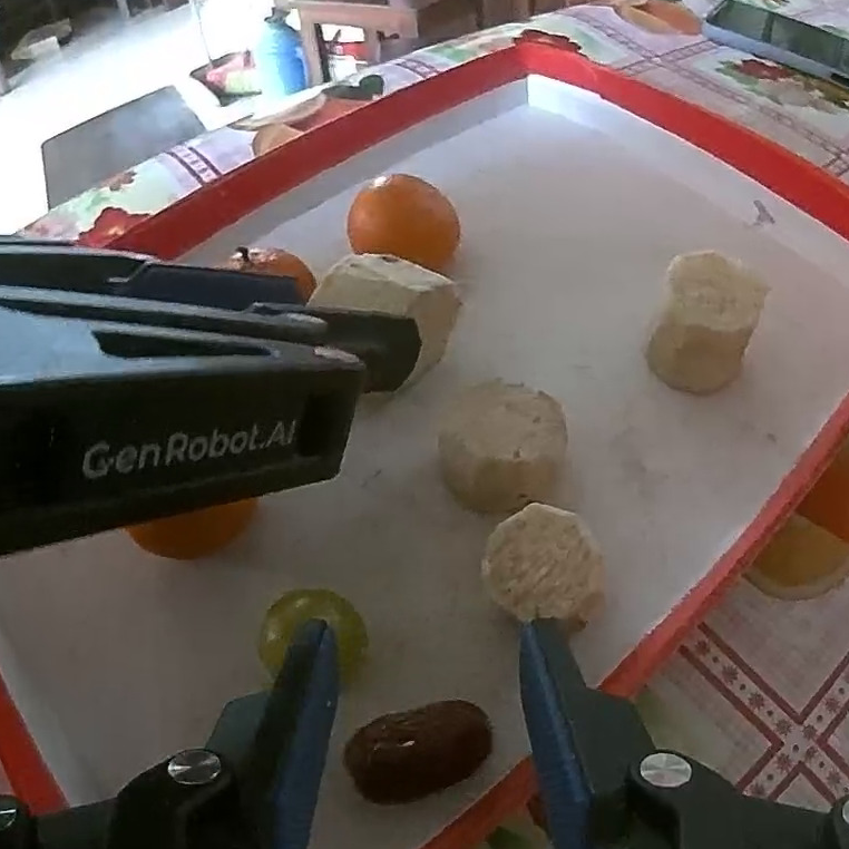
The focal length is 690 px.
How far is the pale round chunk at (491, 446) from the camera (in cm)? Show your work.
Actual size ≈ 3.0 cm
Edges: (438, 446), (567, 446)
Size in the image = 567 - 438 = 129 px
Depth = focal length × actual size / size in the image = 690 × 3.0 / 129 = 16.0 cm
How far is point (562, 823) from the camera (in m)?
0.08
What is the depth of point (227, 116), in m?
1.84
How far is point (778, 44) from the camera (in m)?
0.31
